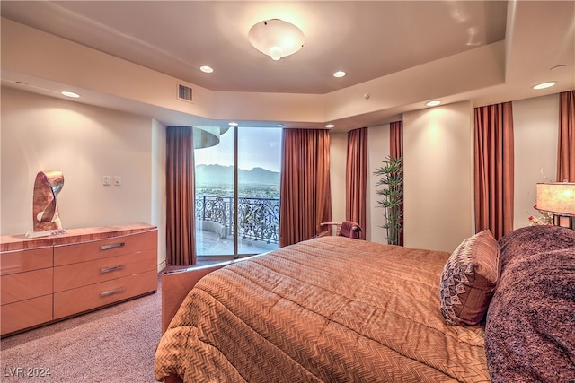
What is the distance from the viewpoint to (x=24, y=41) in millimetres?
2012

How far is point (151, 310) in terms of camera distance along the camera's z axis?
2.42 metres

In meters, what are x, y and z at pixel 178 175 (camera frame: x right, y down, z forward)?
(-1.77, -0.26, 3.79)

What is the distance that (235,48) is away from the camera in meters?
2.32

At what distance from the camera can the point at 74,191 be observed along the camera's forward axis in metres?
2.75

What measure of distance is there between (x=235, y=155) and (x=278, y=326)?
3.42m

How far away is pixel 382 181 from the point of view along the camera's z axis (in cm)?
351

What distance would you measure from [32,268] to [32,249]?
0.16 m

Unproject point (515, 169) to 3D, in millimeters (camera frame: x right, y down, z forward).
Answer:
(2613, -247, 2680)

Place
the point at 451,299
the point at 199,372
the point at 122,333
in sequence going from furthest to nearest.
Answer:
the point at 122,333 > the point at 199,372 > the point at 451,299

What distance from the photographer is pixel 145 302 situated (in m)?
2.60

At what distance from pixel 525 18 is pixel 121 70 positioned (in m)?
3.40

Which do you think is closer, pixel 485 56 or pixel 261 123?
pixel 485 56

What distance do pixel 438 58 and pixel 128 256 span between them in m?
4.05

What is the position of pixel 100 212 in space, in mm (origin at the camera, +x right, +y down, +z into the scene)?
(-2357, 260, 2939)

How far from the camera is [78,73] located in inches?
89.3

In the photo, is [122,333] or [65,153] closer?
[122,333]

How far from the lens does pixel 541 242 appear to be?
1159mm

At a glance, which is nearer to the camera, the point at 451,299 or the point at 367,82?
the point at 451,299

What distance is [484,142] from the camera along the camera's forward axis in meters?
2.83

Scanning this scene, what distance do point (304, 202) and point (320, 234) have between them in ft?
2.10

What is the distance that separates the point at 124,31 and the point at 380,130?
3.38 m

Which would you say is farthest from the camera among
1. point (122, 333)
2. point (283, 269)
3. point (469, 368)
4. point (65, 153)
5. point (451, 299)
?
point (65, 153)
